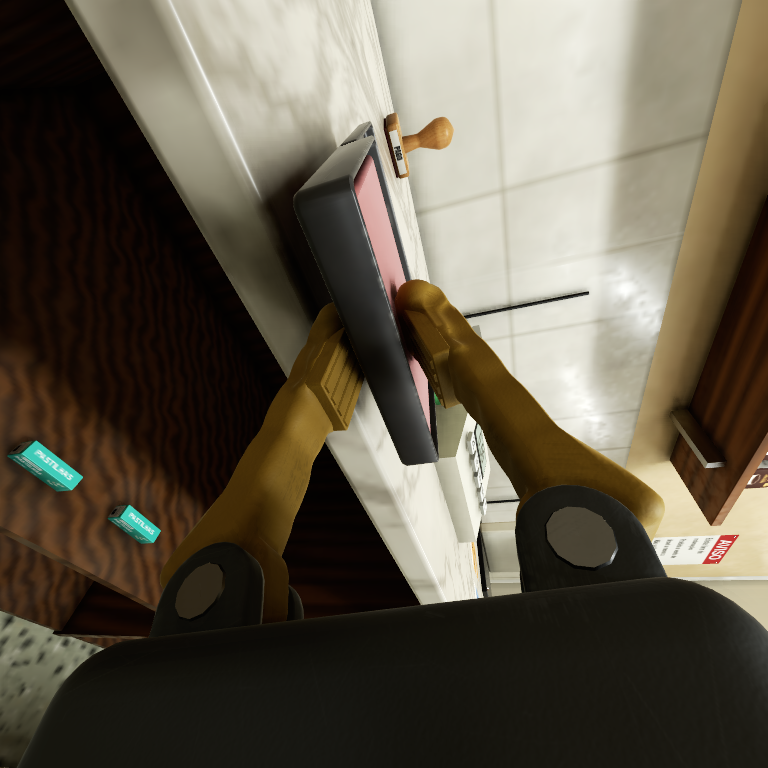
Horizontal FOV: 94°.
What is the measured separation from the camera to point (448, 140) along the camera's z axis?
414 millimetres

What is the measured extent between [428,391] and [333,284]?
0.096 metres

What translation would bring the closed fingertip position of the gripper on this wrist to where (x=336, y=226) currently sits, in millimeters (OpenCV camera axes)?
(-11, -16, -47)

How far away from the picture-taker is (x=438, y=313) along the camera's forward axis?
110mm

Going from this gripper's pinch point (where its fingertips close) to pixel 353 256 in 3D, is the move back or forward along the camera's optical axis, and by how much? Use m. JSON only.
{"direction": "back", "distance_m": 0.042}

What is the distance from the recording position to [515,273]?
705 millimetres

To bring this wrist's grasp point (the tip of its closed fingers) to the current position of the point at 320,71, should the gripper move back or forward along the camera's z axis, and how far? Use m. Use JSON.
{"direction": "forward", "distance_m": 0.065}

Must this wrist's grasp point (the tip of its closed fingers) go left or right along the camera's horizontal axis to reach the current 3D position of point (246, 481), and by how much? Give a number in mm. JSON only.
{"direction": "left", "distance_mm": 32}

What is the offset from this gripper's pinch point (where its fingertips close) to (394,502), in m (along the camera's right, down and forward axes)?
(0.007, 0.099, 0.099)

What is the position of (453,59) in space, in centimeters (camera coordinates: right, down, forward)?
(9.9, -46.2, 50.8)

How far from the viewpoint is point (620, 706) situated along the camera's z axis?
0.031m

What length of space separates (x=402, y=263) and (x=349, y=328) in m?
0.073

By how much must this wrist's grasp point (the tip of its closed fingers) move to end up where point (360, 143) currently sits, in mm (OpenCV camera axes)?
(-8, -60, -12)

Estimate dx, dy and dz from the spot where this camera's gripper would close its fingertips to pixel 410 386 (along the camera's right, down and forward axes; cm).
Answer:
(0.9, 2.3, -1.4)

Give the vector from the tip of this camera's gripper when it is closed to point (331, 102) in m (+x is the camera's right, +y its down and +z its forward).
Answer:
(-0.031, -0.145, 0.078)

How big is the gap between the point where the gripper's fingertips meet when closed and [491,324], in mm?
701

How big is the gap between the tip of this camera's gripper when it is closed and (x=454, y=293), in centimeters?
65.0

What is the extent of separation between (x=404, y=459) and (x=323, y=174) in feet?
0.341

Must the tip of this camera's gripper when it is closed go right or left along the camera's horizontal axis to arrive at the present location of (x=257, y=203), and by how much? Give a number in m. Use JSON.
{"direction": "left", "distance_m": 0.042}

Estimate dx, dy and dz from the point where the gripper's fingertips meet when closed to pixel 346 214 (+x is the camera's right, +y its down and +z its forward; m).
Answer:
(-0.009, -0.018, -0.049)
